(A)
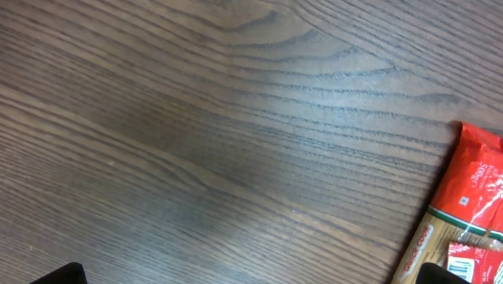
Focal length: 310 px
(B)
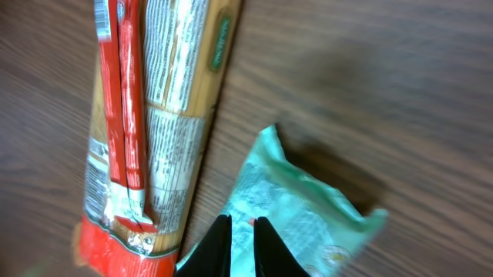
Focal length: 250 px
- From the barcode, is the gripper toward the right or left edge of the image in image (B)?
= right
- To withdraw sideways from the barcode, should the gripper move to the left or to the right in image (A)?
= left
